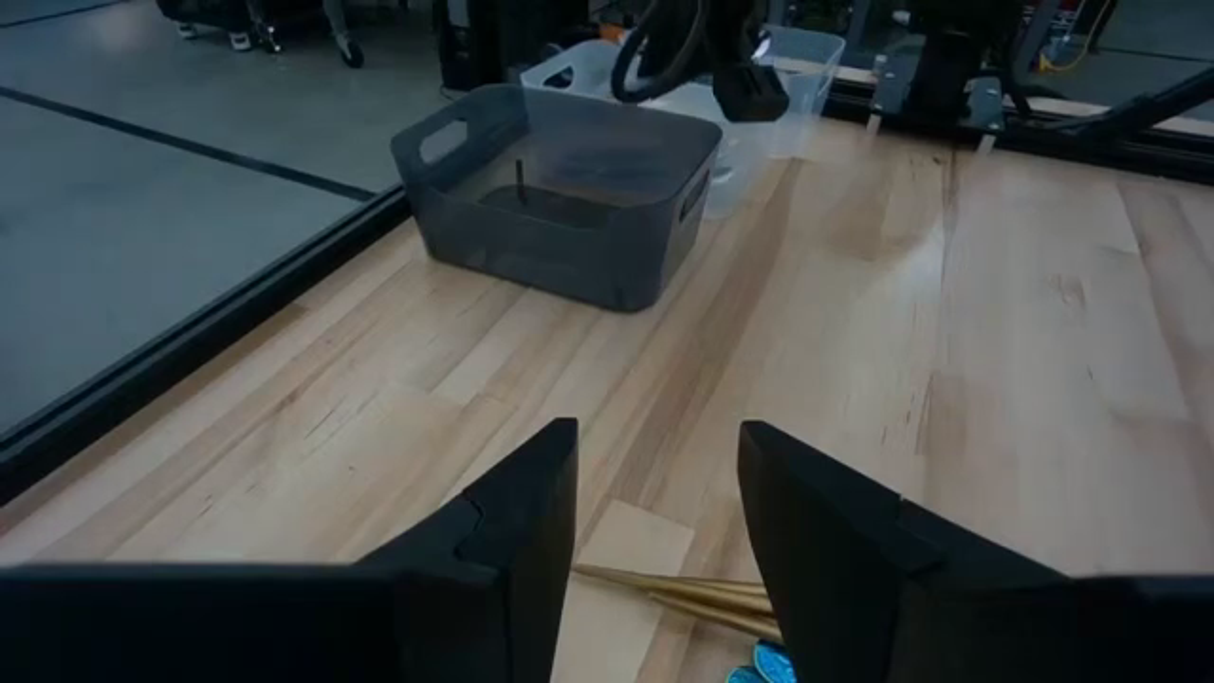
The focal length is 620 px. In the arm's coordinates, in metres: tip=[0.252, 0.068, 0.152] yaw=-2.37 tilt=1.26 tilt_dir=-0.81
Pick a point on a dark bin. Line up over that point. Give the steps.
Dark bin: pixel (560, 190)
Spot straight below the gripper: below the picture
Error right in the picture ≈ -0.049 m
Error up in the picture ≈ 0.405 m
Picture right, in the arm's axes = (cos(yaw), sin(yaw)) = (cos(-2.37), sin(-2.37)) = (-0.717, -0.697)
Picture up, in the arm's axes = (-sin(yaw), cos(yaw)) = (0.697, -0.717)
Move = error right · picture right + error up · picture up = -0.049 · (-0.717, -0.697) + 0.405 · (0.697, -0.717) = (0.317, -0.256) m
Goal = tip + move = (0.252, 0.068) + (0.317, -0.256) = (0.569, -0.188) m
Distance to move = √(0.317² + (-0.256)²) = 0.407 m
Already lined up (within 0.02 m)? 0.407 ≥ 0.02, so no
